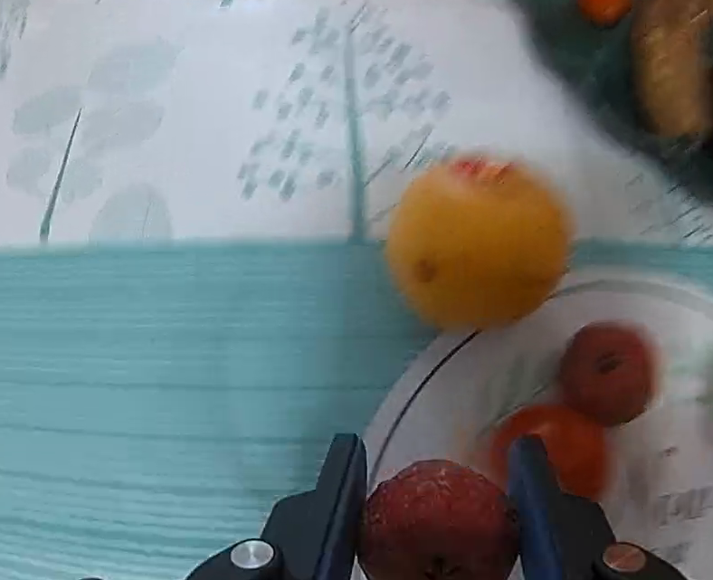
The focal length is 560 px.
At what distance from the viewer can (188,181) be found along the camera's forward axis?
208mm

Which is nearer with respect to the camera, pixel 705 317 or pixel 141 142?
pixel 705 317

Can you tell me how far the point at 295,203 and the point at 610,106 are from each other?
126mm

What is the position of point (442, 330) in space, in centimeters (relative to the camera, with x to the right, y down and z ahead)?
(2.9, 1.4, 18.5)

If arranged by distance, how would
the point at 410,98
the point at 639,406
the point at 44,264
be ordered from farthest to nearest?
the point at 410,98 > the point at 44,264 > the point at 639,406

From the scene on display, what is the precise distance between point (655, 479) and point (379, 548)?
0.117m

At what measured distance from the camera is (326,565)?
0.079 meters

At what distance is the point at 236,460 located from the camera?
16.9 cm

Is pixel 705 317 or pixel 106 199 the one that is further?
pixel 106 199

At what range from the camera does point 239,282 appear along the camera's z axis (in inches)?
7.55

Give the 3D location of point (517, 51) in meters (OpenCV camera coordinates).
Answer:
(0.072, -0.113, 0.235)

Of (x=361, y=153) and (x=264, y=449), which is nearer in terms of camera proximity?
(x=264, y=449)

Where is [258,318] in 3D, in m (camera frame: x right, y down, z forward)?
(-0.033, 0.010, 0.187)

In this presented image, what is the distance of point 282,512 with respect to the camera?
95 mm

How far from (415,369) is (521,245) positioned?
0.058 m

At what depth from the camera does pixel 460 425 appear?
0.173m

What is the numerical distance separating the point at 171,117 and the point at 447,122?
0.381ft

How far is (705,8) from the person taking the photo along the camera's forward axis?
20.2cm

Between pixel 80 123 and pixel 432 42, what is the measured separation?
0.164 metres

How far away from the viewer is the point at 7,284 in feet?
0.633

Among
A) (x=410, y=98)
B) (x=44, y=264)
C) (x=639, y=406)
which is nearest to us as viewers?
(x=639, y=406)

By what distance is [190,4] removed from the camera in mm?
250

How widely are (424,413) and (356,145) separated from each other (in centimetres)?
10.6
